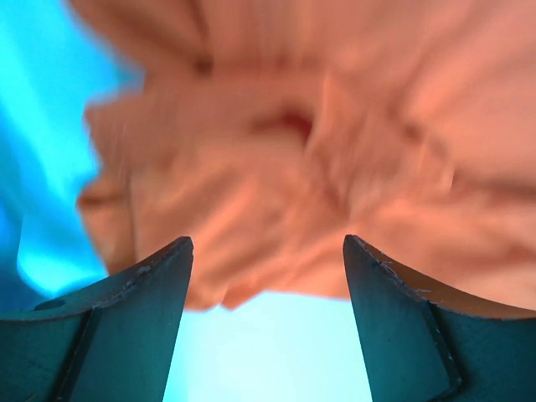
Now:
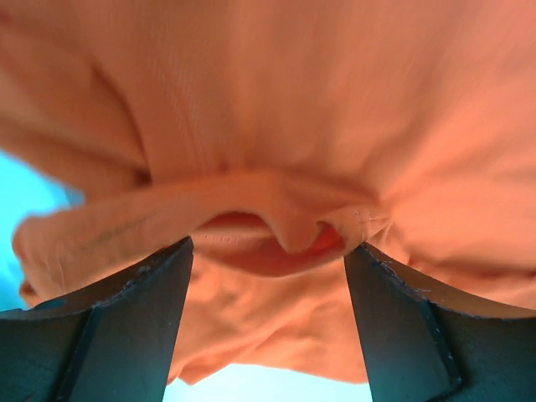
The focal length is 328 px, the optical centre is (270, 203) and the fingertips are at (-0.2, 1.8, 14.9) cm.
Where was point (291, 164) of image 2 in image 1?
[342, 66]
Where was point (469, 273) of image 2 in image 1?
[511, 195]
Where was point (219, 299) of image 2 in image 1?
[262, 215]
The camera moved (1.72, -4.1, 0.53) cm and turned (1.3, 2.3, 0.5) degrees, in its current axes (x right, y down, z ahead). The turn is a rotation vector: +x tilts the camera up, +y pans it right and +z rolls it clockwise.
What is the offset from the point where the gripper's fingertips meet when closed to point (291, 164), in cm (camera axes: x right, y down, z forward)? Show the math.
In image 1: (342, 66)
Lens distortion: small
Corrected for the turn = (342, 66) rotated by (-1.3, -2.3, -0.5) degrees = (327, 75)
Parallax in y = 75 − 164 = -89 px
Pixels from centre = 75 − 203 = -128 px
Depth = (focal length × move down − pixels from centre × move ahead) / parallax = (328 × (-4.1) − (-128) × 0.53) / (-89) = (-1344.8 − (-67.84)) / (-89) = -1276.96 / (-89) = 14.3 cm
Right of the camera = (x − centre x) × depth / focal length = (291 − 270) × 14.3 / 328 = 0.9 cm
Down from the camera = (y − centre y) × depth / focal length = (164 − 203) × 14.3 / 328 = -1.7 cm
From the fingertips = (right, down, depth) − fingertips = (0.9, -1.7, 14.3) − (-0.2, 1.8, 14.9) = (1.1, -3.5, -0.6) cm
Is that point where the fingertips would close? no
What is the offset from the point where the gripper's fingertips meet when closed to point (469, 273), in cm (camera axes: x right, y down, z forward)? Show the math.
In image 1: (511, 195)
Lens distortion: small
Corrected for the turn = (511, 195) rotated by (-1.3, -2.3, -0.5) degrees = (491, 201)
Parallax in y = 201 − 273 = -72 px
Pixels from centre = 201 − 203 = -2 px
Depth = (focal length × move down − pixels from centre × move ahead) / parallax = (328 × (-4.1) − (-2) × 0.53) / (-72) = (-1344.8 − (-1.06)) / (-72) = -1343.74 / (-72) = 18.7 cm
Right of the camera = (x − centre x) × depth / focal length = (469 − 270) × 18.7 / 328 = 11.3 cm
Down from the camera = (y − centre y) × depth / focal length = (273 − 203) × 18.7 / 328 = 4.0 cm
From the fingertips = (right, down, depth) − fingertips = (11.3, 4.0, 18.7) − (-0.2, 1.8, 14.9) = (11.5, 2.2, 3.8) cm
Is that point where the fingertips would close? no
